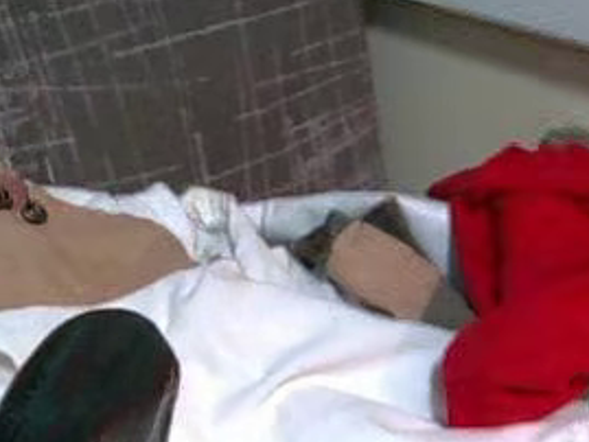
Is point (397,239) nearer the camera than point (283,145) is?
yes
Is point (557,128) nearer the camera than point (423,366) is?
no
Is point (307,421) nearer the camera than point (504,193) is?
yes
Let me know whether point (322,149) is farther from the camera than 900 mm.
no
Measure point (423,366) to point (504,193), straight line. Report lengths in millimetres. Just the number.
86
